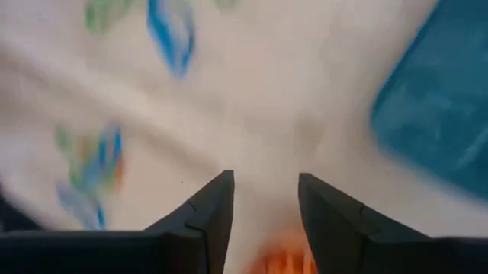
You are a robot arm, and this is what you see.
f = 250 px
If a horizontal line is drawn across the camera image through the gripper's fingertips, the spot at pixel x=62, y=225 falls below it.
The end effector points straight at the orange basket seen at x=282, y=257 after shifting 2.3 cm right and 12.5 cm down.
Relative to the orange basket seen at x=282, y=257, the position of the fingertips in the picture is higher.
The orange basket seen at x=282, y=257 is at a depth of 22.4 cm.
